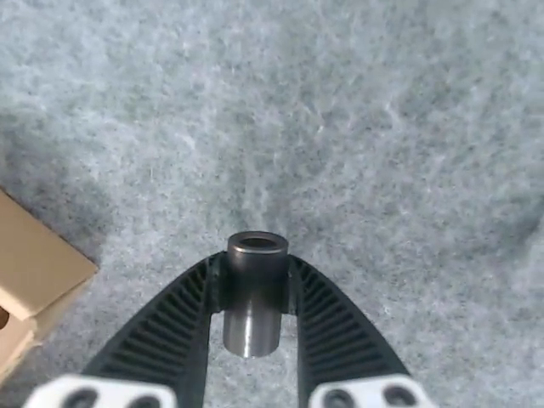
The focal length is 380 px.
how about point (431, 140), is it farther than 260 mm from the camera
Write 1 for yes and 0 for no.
0
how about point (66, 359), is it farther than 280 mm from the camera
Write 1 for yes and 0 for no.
0
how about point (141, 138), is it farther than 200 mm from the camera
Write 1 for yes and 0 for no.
0
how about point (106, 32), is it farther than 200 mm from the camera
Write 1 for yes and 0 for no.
0
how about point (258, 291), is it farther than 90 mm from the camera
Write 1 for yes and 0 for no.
1
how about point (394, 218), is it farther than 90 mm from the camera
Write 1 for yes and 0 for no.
1
